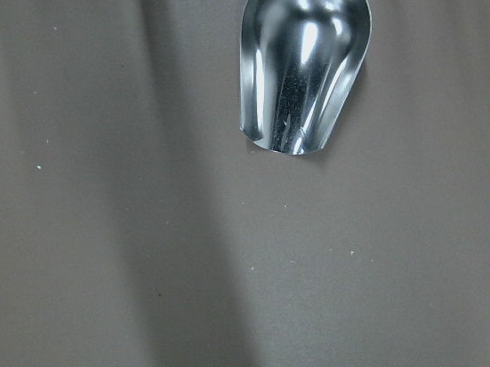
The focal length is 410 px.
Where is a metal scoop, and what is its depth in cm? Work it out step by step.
Pixel: (301, 65)
Opposite edges: (240, 38), (366, 55)
Apparent span = sqrt((366 - 240)**2 + (55 - 38)**2) = 127 px
Real span ~ 9.6 cm
Distance = focal length * real span / apparent span = 410 * 9.6 / 127 = 31.0 cm
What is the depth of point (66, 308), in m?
0.354
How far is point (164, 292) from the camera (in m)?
0.352
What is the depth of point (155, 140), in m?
0.347
